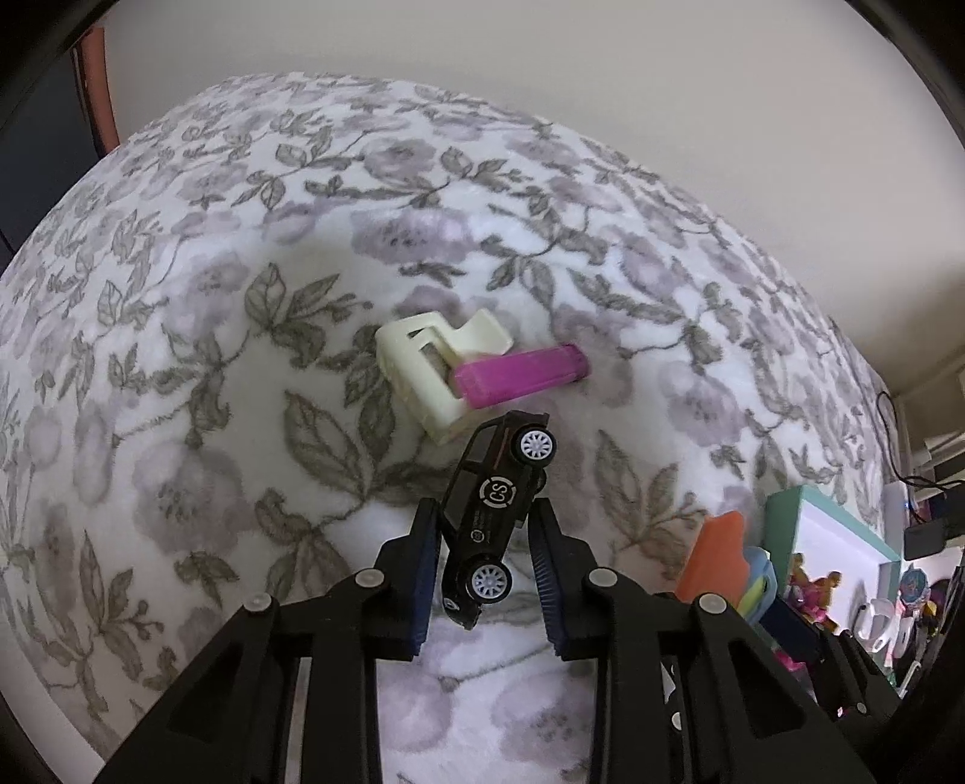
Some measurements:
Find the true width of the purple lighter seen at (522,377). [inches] That'd be about 0.7 inches.
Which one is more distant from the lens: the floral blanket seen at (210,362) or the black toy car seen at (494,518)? The floral blanket.
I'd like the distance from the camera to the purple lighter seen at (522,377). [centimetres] The purple lighter seen at (522,377) sits about 15.7 centimetres away.
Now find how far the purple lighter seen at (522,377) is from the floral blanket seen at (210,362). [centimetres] Estimated: 16.0 centimetres.
